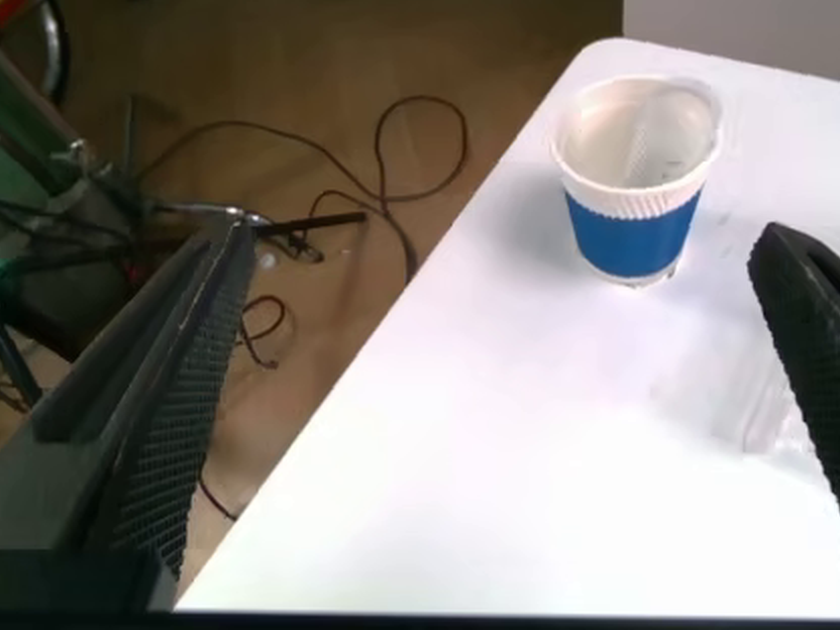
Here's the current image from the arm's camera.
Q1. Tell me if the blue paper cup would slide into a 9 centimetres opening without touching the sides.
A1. Yes.

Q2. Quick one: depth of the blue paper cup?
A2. 31.6 centimetres.

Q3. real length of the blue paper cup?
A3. 10.3 centimetres.

